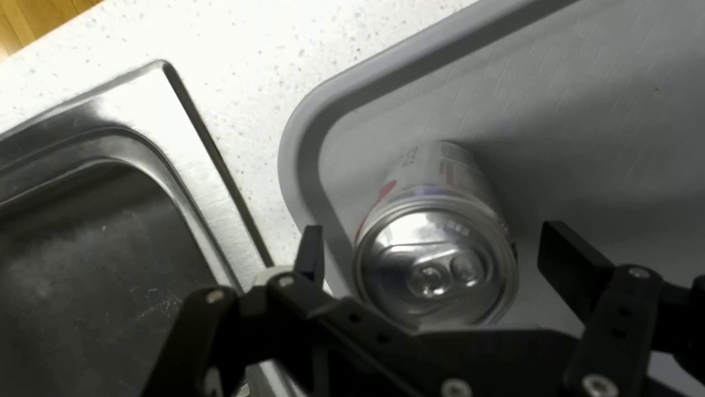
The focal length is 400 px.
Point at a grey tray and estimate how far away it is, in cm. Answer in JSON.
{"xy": [569, 103], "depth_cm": 20.4}
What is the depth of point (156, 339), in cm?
30.6
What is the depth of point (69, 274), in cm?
30.2
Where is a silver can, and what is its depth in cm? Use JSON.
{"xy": [437, 274], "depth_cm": 13.0}
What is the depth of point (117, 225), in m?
0.279
